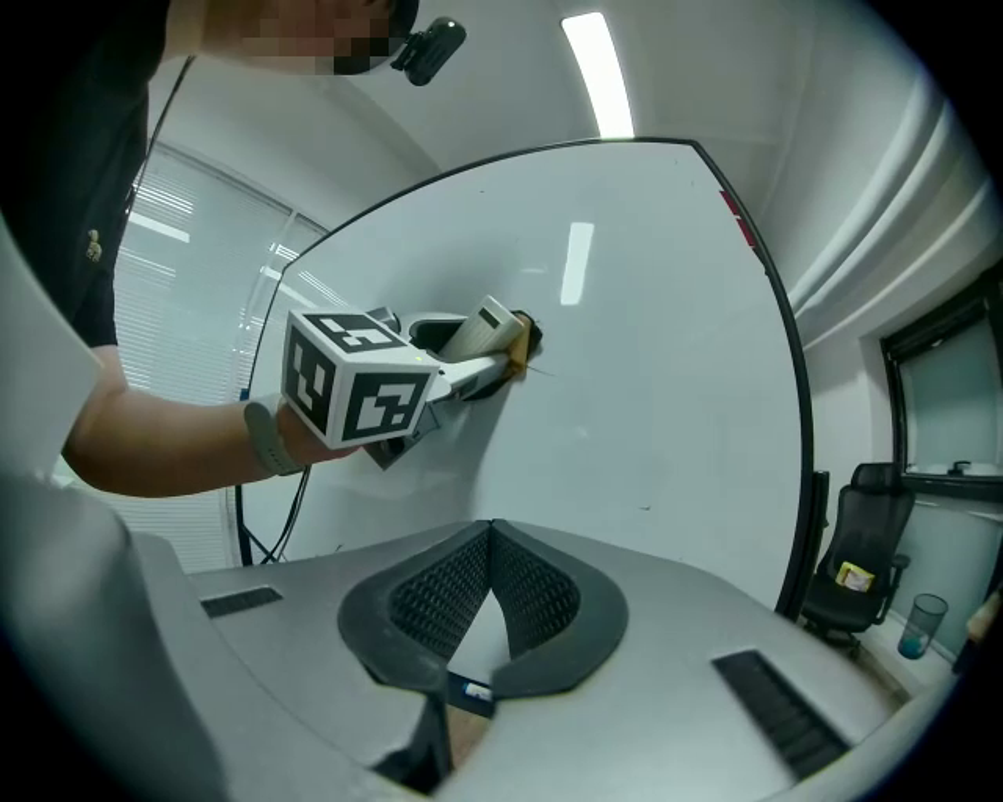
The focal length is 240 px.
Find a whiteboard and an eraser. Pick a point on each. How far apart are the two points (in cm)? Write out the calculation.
Whiteboard: at (627, 345), depth ≈ 22.1 cm
Eraser: at (496, 329), depth ≈ 23.3 cm
Offset in the image plane ≈ 13.5 cm
Depth offset = 23.3 - 22.1 = 1.2 cm
Total distance = sqrt(offset in the image plane^2 + depth offset^2) = sqrt(13.5^2 + 1.2^2) = 13.6 cm
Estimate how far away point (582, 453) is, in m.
0.222
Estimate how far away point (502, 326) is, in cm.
23.0
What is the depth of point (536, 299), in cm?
26.3
